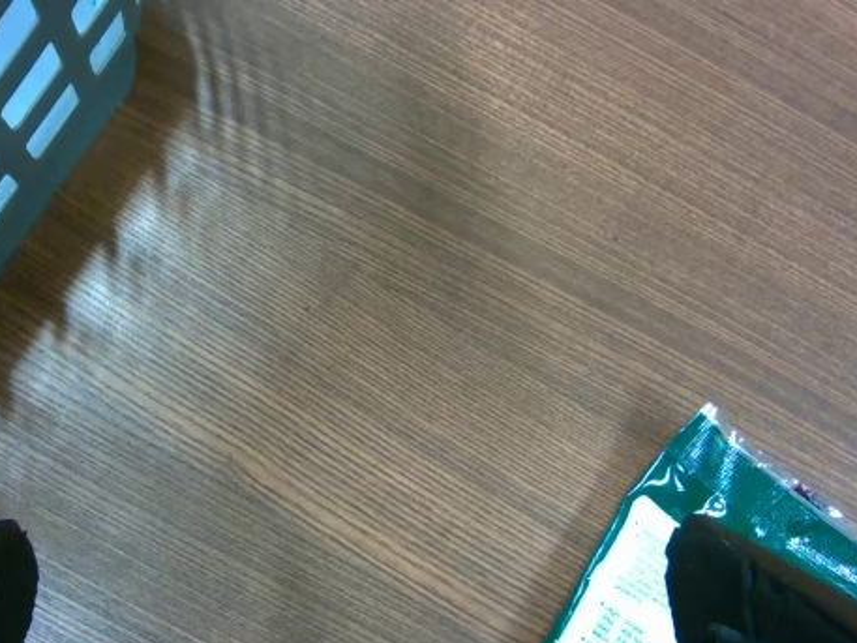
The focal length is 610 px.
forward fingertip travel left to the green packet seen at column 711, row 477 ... 12.8 cm
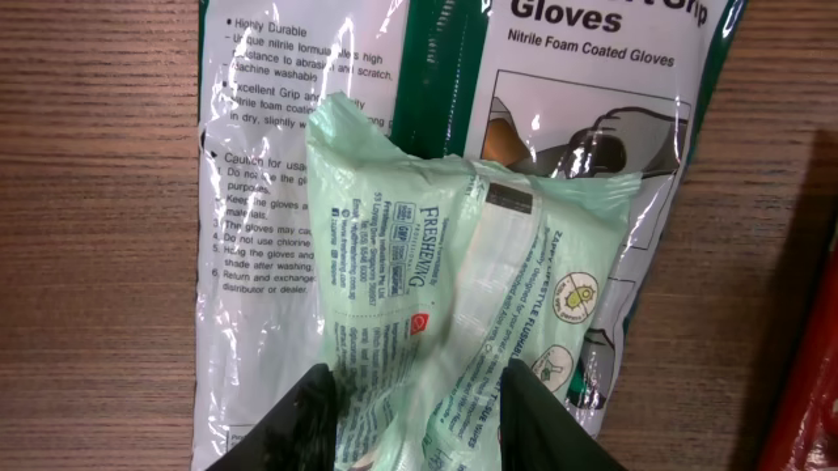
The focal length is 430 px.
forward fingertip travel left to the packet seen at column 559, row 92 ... 3.9 cm
